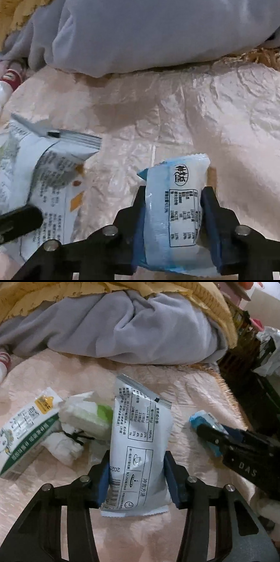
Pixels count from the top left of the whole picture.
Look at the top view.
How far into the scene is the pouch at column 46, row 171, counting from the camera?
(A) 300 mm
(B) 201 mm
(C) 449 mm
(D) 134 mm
(D) 134 mm
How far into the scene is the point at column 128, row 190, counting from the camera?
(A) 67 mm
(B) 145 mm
(B) 145 mm
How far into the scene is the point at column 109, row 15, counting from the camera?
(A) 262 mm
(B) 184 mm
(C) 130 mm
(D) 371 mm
(C) 130 mm
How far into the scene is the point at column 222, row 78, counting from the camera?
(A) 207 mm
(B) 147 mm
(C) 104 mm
(B) 147 mm
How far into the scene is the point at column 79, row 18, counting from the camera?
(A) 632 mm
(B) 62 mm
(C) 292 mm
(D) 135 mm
(D) 135 mm
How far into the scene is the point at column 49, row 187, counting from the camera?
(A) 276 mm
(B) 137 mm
(B) 137 mm
